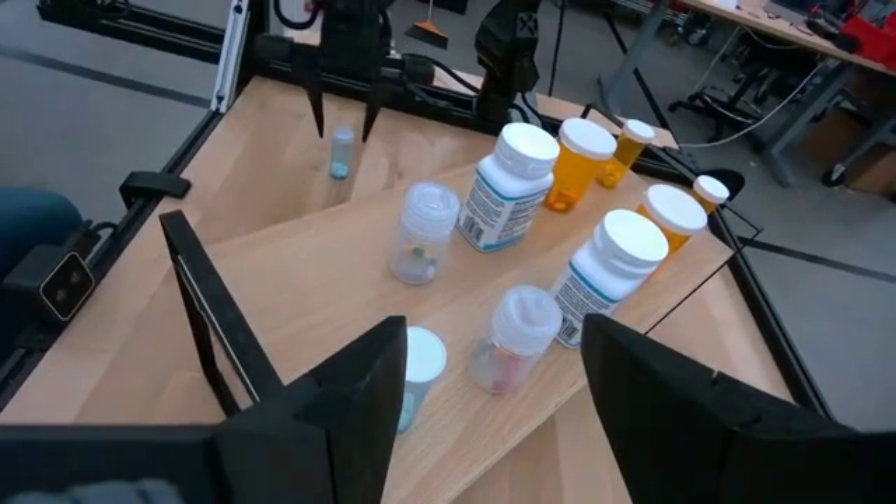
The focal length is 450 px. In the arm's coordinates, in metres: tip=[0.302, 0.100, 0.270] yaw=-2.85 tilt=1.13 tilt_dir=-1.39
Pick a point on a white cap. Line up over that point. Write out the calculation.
White cap: at (674, 207)
Spot straight below the gripper: (407, 492)
Error right in the picture: about 0.162 m
Error up in the picture: about 0.172 m
Picture right, in the arm's axes = (cos(yaw), sin(yaw)) = (cos(-2.85), sin(-2.85)) = (-0.958, -0.287)
Picture up, in the arm's axes = (-sin(yaw), cos(yaw)) = (0.287, -0.958)
Move = error right * picture right + error up * picture up = 0.162 * (-0.958, -0.287) + 0.172 * (0.287, -0.958) = (-0.106, -0.211) m
New position = tip + move = (0.302, 0.100) + (-0.106, -0.211) = (0.196, -0.111) m
Length of the move = sqrt((-0.106)^2 + (-0.211)^2) = 0.236 m
Lined up before moving (within 0.02 m)? 0.236 >= 0.02, so no
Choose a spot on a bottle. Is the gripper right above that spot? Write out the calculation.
Bottle: at (620, 256)
Spot straight below the gripper: (407, 492)
Error right in the picture: about 0.096 m
Error up in the picture: about 0.102 m
Picture right, in the arm's axes = (cos(yaw), sin(yaw)) = (cos(-2.85), sin(-2.85)) = (-0.958, -0.287)
Picture up, in the arm's axes = (-sin(yaw), cos(yaw)) = (0.287, -0.958)
Move = error right * picture right + error up * picture up = 0.096 * (-0.958, -0.287) + 0.102 * (0.287, -0.958) = (-0.063, -0.125) m
New position = tip + move = (0.302, 0.100) + (-0.063, -0.125) = (0.239, -0.025) m
Length of the move = sqrt((-0.063)^2 + (-0.125)^2) = 0.140 m
Lined up (within 0.02 m)? 0.140 >= 0.02, so no
